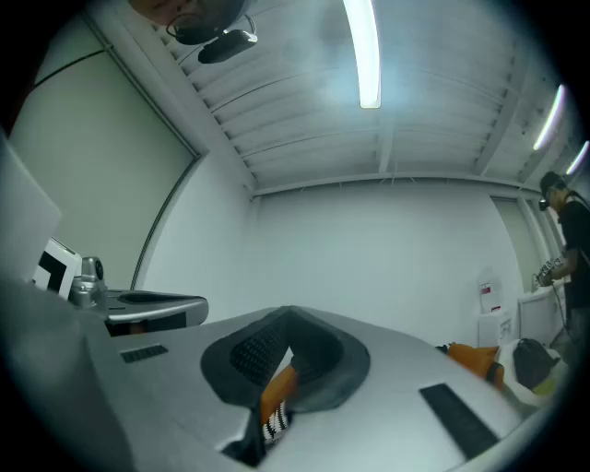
1. hey which is further back, the spot at x=407, y=305 or the spot at x=360, y=195
Return JSON.
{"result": "spot at x=360, y=195"}
2. Any idea how far the spot at x=206, y=260 is from the spot at x=175, y=239 in millimeters? Return JSON.
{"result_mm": 388}
3. I'd like to know which is nearer the camera: the spot at x=175, y=239 or the spot at x=206, y=260. Return JSON.
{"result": "spot at x=175, y=239"}
4. What's the camera depth reading for the spot at x=267, y=243 in millimeters? Return JSON.
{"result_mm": 1732}
5. How far do you reckon the spot at x=407, y=305 is from the spot at x=184, y=198 in millimeters? Return JSON.
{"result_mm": 2309}
